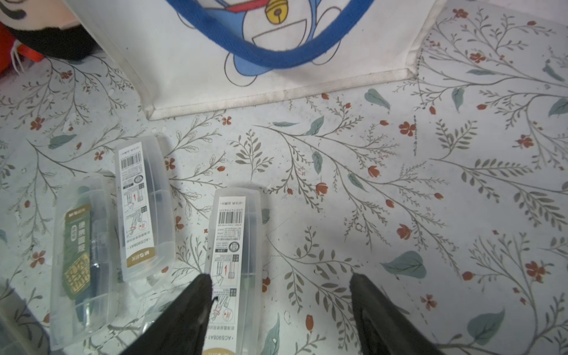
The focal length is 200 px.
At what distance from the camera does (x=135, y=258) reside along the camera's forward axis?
0.165 meters

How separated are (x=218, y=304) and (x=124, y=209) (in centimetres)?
11.8

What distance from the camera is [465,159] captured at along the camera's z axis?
7.57 inches

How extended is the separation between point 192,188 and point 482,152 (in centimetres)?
28.9

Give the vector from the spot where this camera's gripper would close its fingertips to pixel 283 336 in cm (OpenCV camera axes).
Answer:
(0.1, 6.7, 5.8)

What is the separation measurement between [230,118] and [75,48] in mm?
238

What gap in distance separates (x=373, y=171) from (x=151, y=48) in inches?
8.91

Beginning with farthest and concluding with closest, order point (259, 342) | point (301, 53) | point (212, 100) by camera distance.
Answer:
point (212, 100) > point (301, 53) > point (259, 342)

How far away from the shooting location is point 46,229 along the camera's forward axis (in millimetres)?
199

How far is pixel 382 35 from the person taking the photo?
0.198 m

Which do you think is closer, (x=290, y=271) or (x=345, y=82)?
(x=290, y=271)

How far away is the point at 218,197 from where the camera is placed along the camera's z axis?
0.601 feet

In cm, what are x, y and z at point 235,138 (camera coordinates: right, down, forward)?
(-5.1, -3.7, 22.0)

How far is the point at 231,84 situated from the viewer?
213 millimetres

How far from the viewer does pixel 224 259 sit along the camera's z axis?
16.0cm

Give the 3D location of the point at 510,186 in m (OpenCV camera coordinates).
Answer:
(0.208, 0.011, 0.180)

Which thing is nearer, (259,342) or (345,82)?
(259,342)

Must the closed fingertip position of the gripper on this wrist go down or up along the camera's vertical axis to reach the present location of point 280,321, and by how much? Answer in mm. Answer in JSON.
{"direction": "down", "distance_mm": 58}

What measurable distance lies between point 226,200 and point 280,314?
9.8 cm

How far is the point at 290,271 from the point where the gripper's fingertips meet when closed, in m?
0.079

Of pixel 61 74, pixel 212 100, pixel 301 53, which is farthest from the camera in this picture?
pixel 61 74

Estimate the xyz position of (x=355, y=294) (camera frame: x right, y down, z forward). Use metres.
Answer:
(0.037, 0.056, 0.099)

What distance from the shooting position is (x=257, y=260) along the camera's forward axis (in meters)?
0.162

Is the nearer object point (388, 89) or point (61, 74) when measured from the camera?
point (388, 89)

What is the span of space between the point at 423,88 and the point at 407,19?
7.3 cm

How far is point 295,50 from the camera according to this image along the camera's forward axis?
18.4 cm

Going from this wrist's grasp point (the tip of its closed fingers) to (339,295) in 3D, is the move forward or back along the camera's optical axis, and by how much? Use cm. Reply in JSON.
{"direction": "forward", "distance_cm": 6.4}
